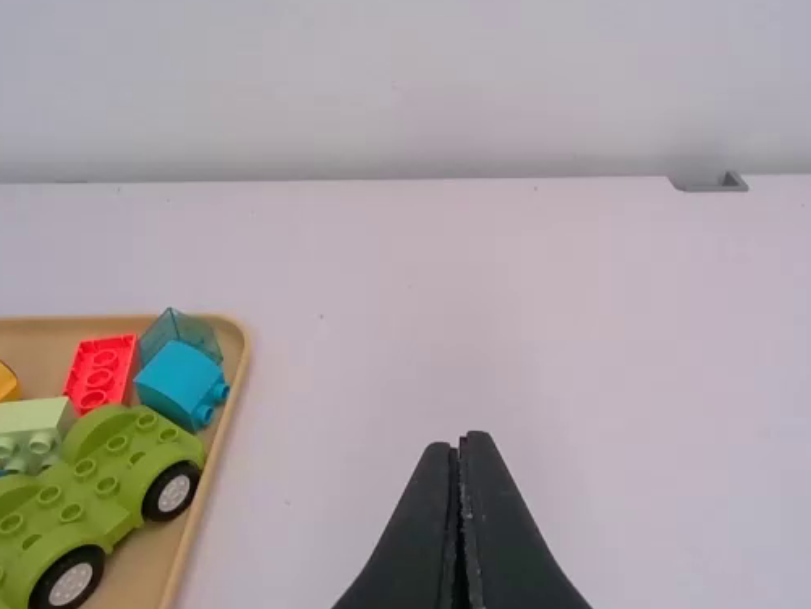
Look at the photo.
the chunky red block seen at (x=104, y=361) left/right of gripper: Left
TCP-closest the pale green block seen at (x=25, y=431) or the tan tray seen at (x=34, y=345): The pale green block
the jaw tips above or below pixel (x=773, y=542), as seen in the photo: Above
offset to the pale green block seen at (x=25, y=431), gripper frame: Left 19.8 centimetres, then down 13.0 centimetres, then forward 14.8 centimetres
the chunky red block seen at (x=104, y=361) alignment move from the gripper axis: Left 19.3 centimetres, then down 13.7 centimetres
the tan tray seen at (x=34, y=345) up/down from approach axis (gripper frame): Down 14.5 centimetres
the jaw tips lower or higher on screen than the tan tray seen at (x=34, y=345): Lower
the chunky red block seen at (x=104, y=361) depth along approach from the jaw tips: 20.9 centimetres
